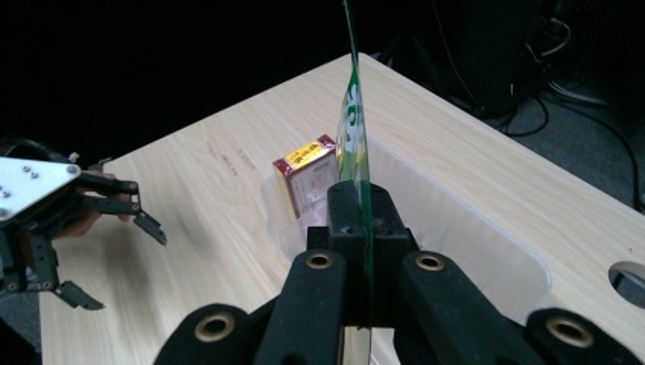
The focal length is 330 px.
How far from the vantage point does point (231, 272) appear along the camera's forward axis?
371 mm

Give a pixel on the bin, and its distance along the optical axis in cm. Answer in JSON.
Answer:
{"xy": [487, 244], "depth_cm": 28.6}

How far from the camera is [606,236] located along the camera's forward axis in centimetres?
35.2

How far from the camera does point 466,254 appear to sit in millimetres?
315

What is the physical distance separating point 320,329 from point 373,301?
30mm

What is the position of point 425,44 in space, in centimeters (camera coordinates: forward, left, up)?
(147.0, -46.4, 62.2)

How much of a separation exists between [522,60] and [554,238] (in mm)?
1291

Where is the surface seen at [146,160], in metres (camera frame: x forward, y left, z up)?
(0.512, 0.272, 0.037)

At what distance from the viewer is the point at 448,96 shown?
1.540 m

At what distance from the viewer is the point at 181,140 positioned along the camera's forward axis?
534mm

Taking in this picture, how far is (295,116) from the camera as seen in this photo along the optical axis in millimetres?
544

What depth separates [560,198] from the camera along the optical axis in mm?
388

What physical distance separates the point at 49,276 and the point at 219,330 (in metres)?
0.319

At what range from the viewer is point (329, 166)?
1.035 feet

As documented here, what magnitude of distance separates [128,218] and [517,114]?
161.7 cm

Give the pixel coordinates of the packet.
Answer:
(352, 130)

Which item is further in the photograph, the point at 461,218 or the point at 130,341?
the point at 130,341

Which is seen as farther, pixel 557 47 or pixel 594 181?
pixel 557 47

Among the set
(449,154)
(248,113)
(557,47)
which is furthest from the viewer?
(557,47)
